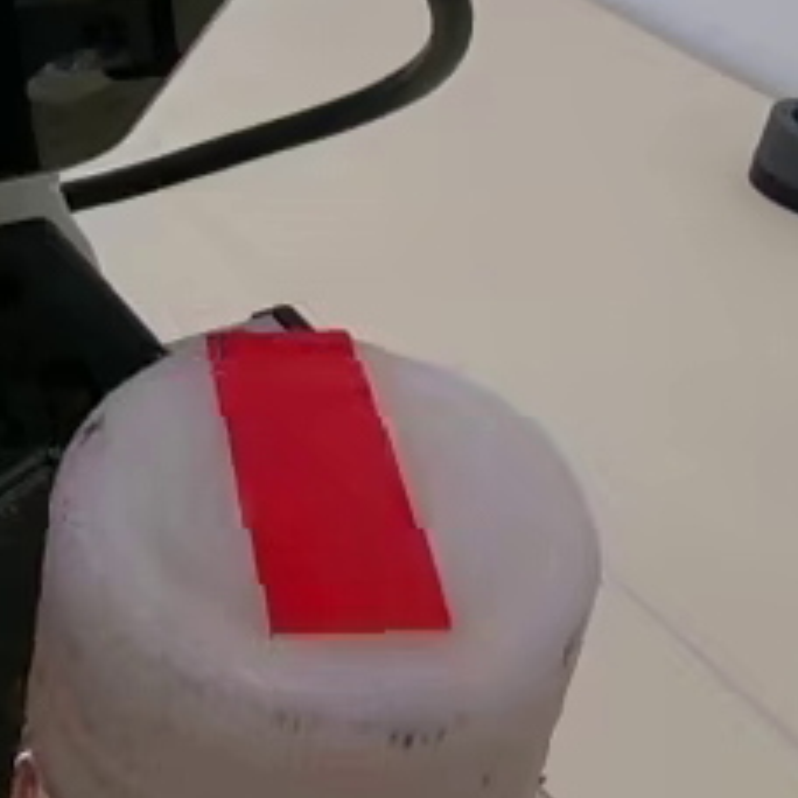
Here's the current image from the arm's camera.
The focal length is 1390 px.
Edge to edge, the red strip at (341, 551) spans 1.3cm.
Looking through the camera, the white cap at (281, 782) is about 9.3cm away.
From the red strip at (341, 551) to the white cap at (281, 782) it is 1.7cm.
